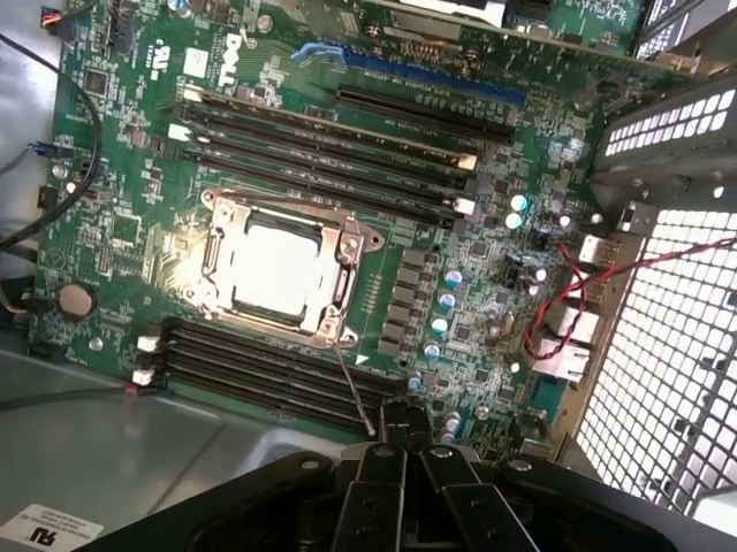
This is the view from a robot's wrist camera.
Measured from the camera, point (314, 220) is 23.9 cm away.
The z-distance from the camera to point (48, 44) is 25.6 cm.
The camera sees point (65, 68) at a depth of 24.3 cm.
